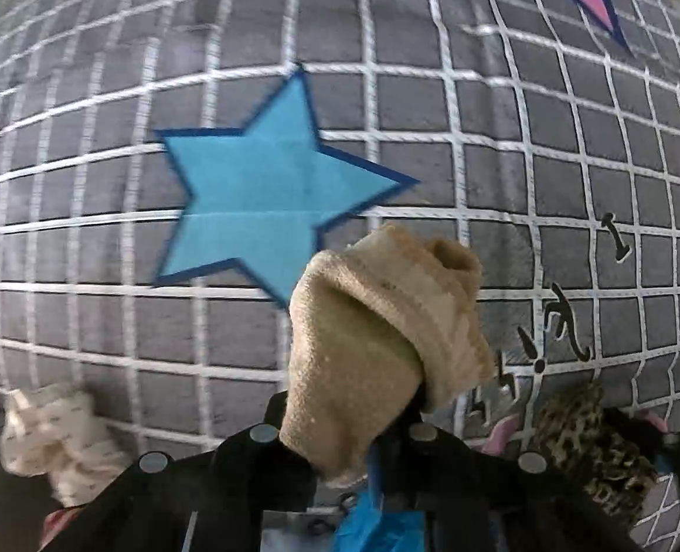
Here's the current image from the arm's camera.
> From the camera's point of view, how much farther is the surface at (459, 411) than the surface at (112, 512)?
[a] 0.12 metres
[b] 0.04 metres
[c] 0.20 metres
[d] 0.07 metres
a
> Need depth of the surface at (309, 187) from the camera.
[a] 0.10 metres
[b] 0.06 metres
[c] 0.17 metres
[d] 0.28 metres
c
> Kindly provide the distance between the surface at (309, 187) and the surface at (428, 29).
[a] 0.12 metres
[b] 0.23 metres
a
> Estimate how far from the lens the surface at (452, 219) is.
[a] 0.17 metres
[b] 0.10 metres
a
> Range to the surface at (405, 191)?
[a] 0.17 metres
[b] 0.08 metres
a
